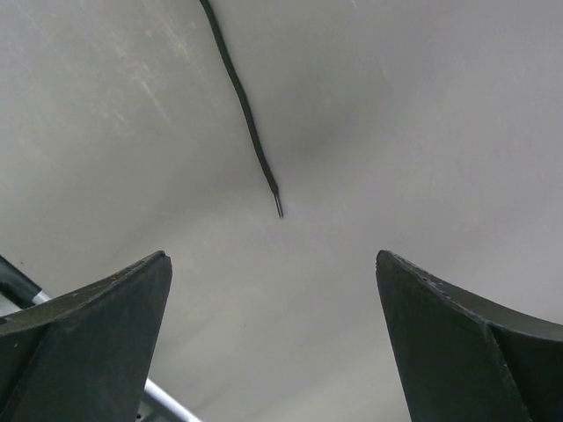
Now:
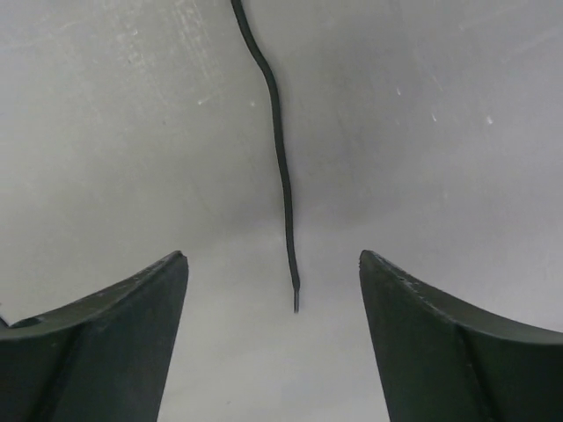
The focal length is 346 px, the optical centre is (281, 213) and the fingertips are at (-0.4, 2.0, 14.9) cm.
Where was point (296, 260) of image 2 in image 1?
[267, 164]
